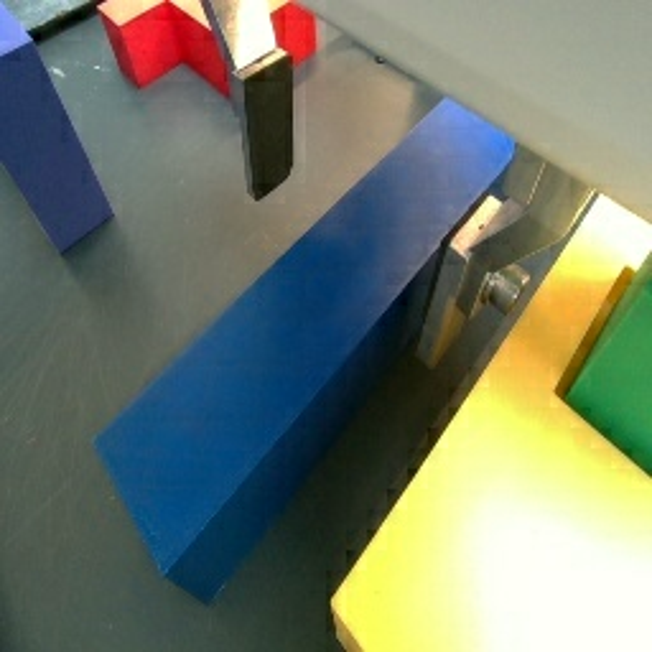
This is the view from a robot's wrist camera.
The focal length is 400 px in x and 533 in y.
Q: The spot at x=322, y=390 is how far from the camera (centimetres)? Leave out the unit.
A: 11.3
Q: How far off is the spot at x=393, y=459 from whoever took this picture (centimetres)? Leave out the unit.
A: 14.0
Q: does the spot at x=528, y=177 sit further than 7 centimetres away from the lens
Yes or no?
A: Yes
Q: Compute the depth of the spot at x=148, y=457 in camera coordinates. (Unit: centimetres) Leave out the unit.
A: 10.5
